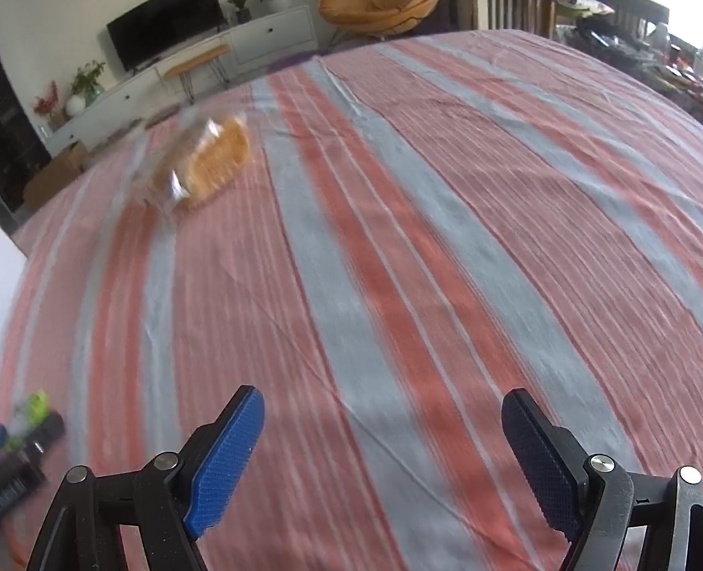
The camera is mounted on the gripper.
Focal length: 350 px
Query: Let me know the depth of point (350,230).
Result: 8.0 inches
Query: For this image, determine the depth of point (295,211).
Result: 8.9 inches
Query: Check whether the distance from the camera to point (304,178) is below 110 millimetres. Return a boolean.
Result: false
